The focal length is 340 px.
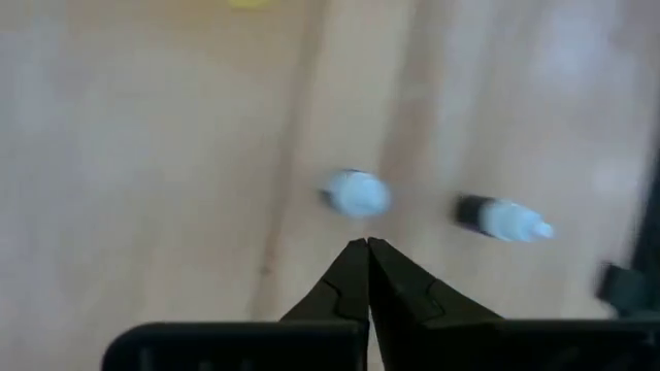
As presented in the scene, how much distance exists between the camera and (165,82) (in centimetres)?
13.9

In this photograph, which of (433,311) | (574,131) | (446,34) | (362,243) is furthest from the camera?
(574,131)

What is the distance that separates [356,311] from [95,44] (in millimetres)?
145

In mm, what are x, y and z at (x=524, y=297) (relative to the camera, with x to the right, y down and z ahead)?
(117, 66, 201)

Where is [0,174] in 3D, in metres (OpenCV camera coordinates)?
(-0.127, -0.006, 0.126)

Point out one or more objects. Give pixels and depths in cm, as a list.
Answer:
- food coloring bottle (355, 193): 12.9 cm

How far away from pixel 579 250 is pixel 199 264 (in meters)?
0.225

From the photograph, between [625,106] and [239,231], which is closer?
[239,231]

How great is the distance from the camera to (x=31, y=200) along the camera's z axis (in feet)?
0.425

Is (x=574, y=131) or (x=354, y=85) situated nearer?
(x=354, y=85)

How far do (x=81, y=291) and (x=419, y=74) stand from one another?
0.597 ft

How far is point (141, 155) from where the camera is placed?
0.139 metres

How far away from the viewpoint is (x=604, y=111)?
0.207 m

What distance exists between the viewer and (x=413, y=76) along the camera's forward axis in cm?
16.9

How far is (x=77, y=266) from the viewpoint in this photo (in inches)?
5.34

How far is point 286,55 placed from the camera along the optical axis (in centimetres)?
15.1

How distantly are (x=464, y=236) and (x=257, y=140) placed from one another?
0.123 metres

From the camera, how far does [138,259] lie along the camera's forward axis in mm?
142
